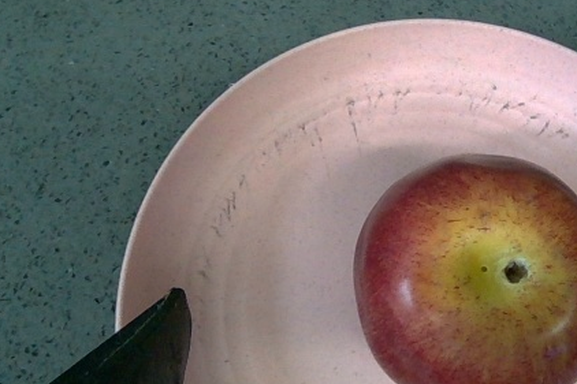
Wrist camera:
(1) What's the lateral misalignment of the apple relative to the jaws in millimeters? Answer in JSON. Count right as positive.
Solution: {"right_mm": 25}
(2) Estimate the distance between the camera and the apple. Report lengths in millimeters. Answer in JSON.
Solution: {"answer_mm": 141}
